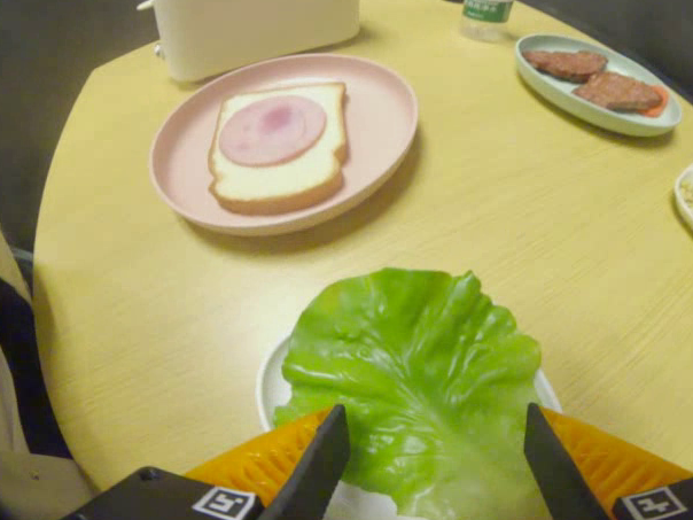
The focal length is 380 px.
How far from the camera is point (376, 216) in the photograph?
25.5cm

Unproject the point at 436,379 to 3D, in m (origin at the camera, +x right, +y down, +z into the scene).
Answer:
(0.035, 0.057, 0.144)

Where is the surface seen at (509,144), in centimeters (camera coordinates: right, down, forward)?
(13.5, -11.7, 28.8)

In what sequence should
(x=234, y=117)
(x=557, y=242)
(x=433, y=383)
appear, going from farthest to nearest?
(x=234, y=117) → (x=557, y=242) → (x=433, y=383)

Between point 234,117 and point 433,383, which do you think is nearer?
point 433,383

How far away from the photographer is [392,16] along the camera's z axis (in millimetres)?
451

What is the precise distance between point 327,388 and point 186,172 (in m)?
0.212

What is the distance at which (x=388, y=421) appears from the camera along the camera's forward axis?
0.143 metres

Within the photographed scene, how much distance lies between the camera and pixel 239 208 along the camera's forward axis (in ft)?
0.784

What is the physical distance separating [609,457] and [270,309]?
191 millimetres

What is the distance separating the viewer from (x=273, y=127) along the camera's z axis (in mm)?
261

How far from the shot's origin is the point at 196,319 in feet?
0.726

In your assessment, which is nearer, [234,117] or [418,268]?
[418,268]

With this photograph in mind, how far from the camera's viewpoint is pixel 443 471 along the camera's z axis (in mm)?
125

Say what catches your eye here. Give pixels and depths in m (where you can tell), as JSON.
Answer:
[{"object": "toaster", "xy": [258, 6]}, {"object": "floppy green lettuce leaf", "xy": [413, 386], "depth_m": 0.145}, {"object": "meat dish", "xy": [598, 84], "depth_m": 0.298}, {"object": "round wooden table", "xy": [512, 215], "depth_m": 0.250}, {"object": "pink plate", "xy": [282, 140], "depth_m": 0.254}]

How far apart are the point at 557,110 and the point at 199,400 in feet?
1.351

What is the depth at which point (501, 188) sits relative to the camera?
263 millimetres

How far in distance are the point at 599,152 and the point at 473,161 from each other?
5.15 inches
